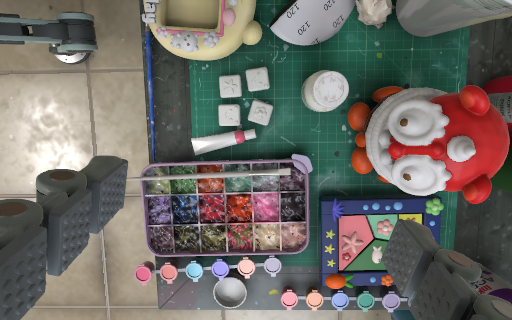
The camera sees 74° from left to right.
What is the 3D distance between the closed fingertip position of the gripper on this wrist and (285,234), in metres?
0.26

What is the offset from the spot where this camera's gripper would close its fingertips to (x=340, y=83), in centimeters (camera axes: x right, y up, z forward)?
(7.5, 9.2, 16.2)

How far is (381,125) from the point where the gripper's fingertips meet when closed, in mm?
195

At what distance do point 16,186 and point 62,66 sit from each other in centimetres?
32.2

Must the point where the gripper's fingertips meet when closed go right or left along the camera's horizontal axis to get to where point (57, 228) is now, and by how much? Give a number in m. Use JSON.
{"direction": "left", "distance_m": 0.059}

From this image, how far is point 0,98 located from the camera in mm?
816

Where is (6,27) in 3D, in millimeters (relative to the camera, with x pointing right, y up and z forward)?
(-398, 211, 543)

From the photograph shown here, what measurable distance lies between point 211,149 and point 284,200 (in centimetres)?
10.1

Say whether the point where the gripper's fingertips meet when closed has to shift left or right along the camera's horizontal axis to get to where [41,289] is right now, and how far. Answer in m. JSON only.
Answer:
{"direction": "left", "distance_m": 0.060}

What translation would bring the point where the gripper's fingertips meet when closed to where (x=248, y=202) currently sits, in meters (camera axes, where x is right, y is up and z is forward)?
(-0.010, -0.026, 0.239)

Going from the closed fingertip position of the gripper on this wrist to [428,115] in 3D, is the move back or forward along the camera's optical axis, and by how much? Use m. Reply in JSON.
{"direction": "forward", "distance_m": 0.106}

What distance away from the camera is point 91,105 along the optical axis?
813mm

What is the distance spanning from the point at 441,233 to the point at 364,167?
0.424ft

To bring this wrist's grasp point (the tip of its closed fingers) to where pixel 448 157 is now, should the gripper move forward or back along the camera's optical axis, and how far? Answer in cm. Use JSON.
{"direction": "forward", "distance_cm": 10.0}

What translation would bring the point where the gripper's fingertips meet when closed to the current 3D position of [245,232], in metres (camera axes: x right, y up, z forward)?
(-0.014, -0.061, 0.246)

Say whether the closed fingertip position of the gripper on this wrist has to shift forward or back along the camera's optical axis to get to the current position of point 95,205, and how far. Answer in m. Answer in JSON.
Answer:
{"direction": "back", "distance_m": 0.027}

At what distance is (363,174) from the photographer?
392mm

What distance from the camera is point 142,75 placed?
79.9 centimetres

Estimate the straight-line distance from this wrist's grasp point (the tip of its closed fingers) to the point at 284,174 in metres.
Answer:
0.23

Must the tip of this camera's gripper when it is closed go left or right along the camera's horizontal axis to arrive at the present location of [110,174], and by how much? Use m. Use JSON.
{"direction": "left", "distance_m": 0.056}
